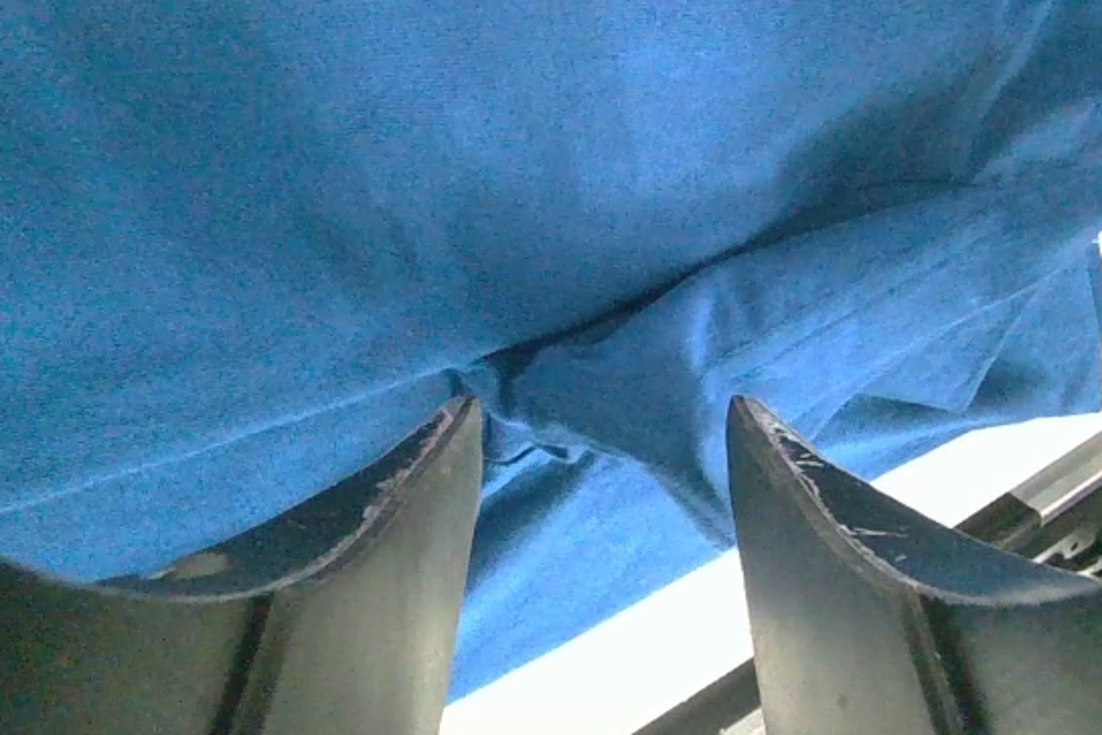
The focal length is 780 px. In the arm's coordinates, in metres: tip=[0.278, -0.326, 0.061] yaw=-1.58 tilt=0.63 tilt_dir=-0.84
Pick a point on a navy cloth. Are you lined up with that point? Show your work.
Navy cloth: at (602, 158)
Spot straight below the gripper: (542, 340)
Gap right in the picture ≈ 0.016 m
Gap up in the picture ≈ 0.038 m
Picture right, in the arm's axes = (cos(yaw), sin(yaw)) = (cos(-1.58), sin(-1.58)) = (-0.009, -1.000)
Picture up, in the arm's axes = (-sin(yaw), cos(yaw)) = (1.000, -0.009)
Move = gap right · picture right + gap up · picture up = 0.016 · (-0.009, -1.000) + 0.038 · (1.000, -0.009) = (0.038, -0.016) m
Target = tip + move = (0.278, -0.326) + (0.038, -0.016) = (0.316, -0.342) m
Length of the move = √(0.038² + (-0.016)²) = 0.041 m
Lined up (within 0.02 m)? 0.041 ≥ 0.02, so no
